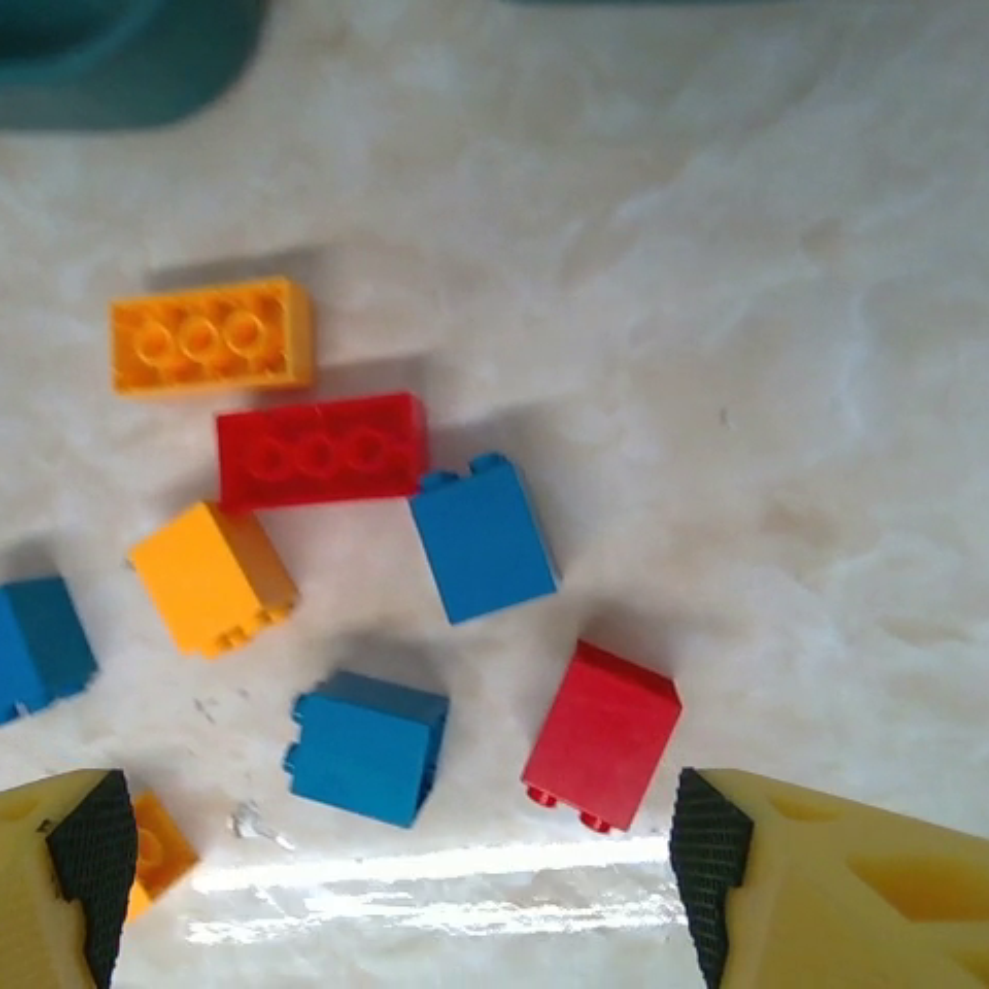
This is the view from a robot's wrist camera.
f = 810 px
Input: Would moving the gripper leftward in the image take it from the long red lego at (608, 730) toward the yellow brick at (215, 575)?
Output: yes
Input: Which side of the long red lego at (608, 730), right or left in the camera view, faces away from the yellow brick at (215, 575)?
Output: right
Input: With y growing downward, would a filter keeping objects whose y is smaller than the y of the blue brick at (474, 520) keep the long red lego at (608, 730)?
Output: no
